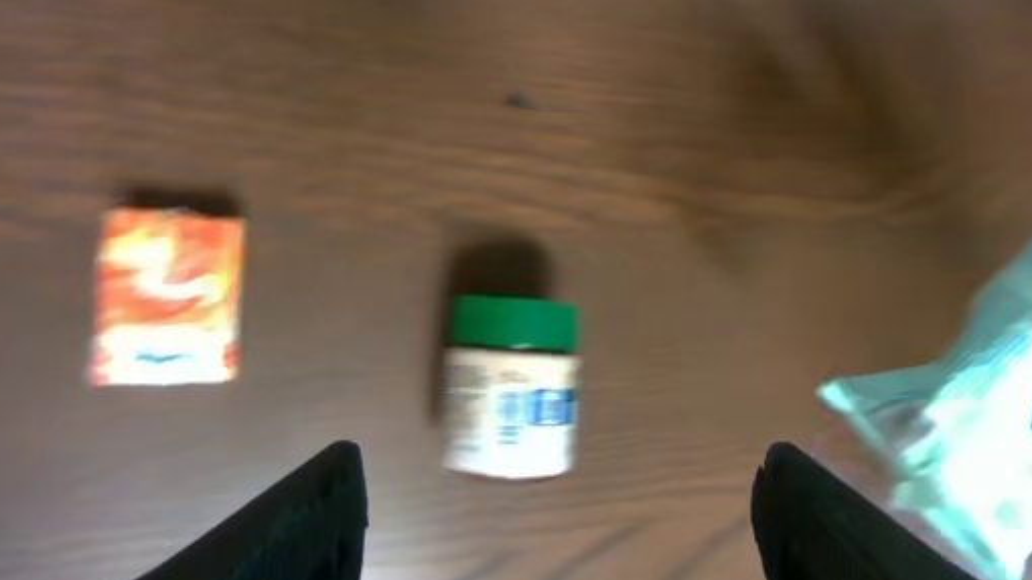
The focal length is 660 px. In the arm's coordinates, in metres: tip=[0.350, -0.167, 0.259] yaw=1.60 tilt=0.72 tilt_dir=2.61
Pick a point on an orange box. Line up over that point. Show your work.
Orange box: at (171, 295)
Going straight down, the gripper lands at: (328, 373)
Offset right in the image: about -0.070 m
Offset up in the image: about 0.035 m
Image right, in the arm's axes = (cos(yaw), sin(yaw)) = (cos(1.60), sin(1.60)) = (-0.029, 1.000)
Image up, in the arm's axes = (-sin(yaw), cos(yaw)) = (-1.000, -0.029)
Move = offset right * image right + offset up * image up = -0.070 * (-0.029, 1.000) + 0.035 * (-1.000, -0.029) = (-0.033, -0.071) m
Target = tip + move = (0.350, -0.167) + (-0.033, -0.071) = (0.317, -0.238) m
Distance to move = sqrt((-0.033)^2 + (-0.071)^2) = 0.078 m
Lined up to begin with (within 0.02 m)? 0.078 >= 0.02, so no
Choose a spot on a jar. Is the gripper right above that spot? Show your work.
Jar: at (509, 390)
Going straight down, the gripper lands at: (328, 373)
Offset right in the image: about 0.073 m
Offset up in the image: about -0.005 m
Image right, in the arm's axes = (cos(yaw), sin(yaw)) = (cos(1.60), sin(1.60)) = (-0.029, 1.000)
Image up, in the arm's axes = (-sin(yaw), cos(yaw)) = (-1.000, -0.029)
Move = offset right * image right + offset up * image up = 0.073 * (-0.029, 1.000) + (-0.005) * (-1.000, -0.029) = (0.003, 0.073) m
Target = tip + move = (0.350, -0.167) + (0.003, 0.073) = (0.353, -0.094) m
Distance to move = sqrt(0.003^2 + 0.073^2) = 0.073 m
Lined up (within 0.02 m)? 0.073 >= 0.02, so no
